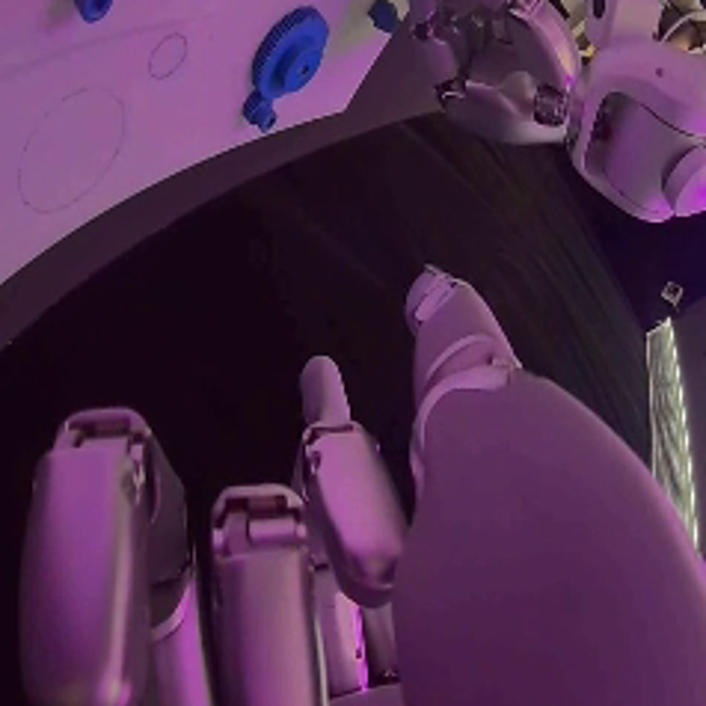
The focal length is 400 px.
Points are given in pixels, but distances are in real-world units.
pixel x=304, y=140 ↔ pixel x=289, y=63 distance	19.3cm
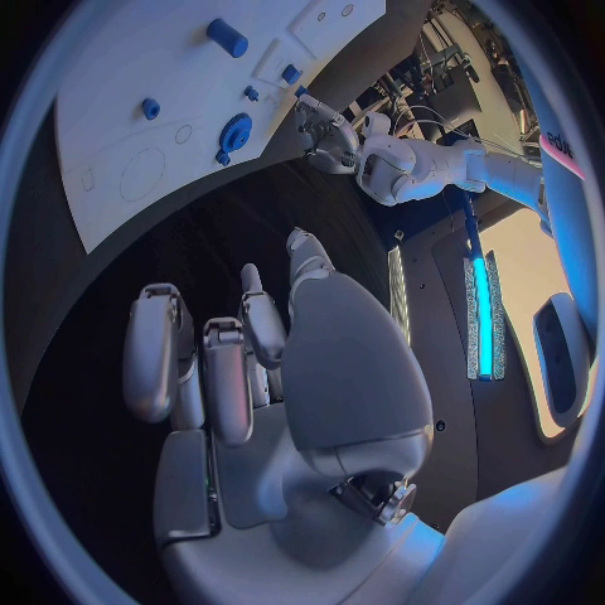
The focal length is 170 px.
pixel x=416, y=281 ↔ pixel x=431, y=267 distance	26.1cm
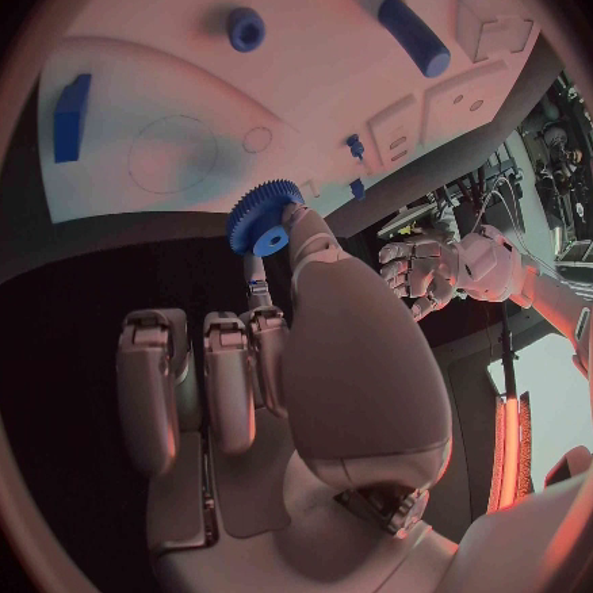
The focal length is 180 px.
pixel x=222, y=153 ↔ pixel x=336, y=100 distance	9.2cm
